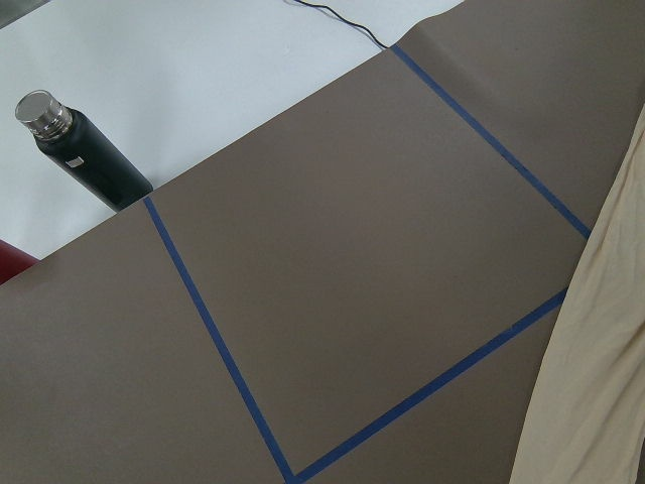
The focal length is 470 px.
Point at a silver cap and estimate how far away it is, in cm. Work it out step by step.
Location: (42, 113)
Edges: (23, 97), (64, 133)
Size in the image = √((64 - 23)² + (133 - 97)²) = 55 px
Physical size ≈ 6.5 cm
Distance = focal length × physical size / size in the image = 470 × 6.5 / 55 = 55.5 cm
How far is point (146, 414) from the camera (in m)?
0.510
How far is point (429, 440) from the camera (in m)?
0.453
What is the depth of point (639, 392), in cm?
43.6
